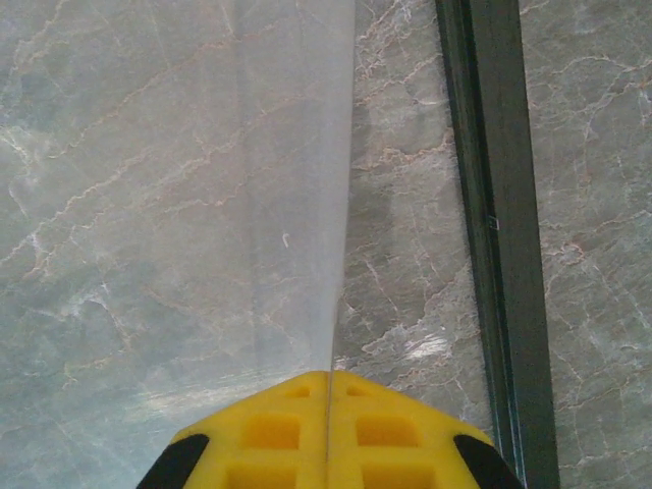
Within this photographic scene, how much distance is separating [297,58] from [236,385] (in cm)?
13.4

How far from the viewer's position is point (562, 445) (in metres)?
0.182

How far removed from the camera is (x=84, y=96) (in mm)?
142

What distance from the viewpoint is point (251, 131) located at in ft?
0.477

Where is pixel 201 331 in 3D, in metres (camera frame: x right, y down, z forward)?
(-0.054, 0.038, 0.166)

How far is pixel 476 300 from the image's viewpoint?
0.162 metres

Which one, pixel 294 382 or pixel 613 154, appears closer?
pixel 294 382

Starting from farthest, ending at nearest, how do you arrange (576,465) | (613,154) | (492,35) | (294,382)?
1. (576,465)
2. (613,154)
3. (492,35)
4. (294,382)

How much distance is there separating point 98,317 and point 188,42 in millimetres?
115

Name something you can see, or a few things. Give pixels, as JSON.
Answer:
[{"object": "clear sheet", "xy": [295, 183]}]

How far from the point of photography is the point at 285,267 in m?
0.159

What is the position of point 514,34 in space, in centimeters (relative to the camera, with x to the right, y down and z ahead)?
(5.8, -6.5, 12.5)

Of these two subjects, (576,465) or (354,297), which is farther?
(576,465)

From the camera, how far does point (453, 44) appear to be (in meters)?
0.132

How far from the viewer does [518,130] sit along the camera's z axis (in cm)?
13.2

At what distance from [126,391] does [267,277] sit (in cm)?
8.3

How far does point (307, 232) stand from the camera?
6.11 inches

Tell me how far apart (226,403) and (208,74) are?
5.33 inches
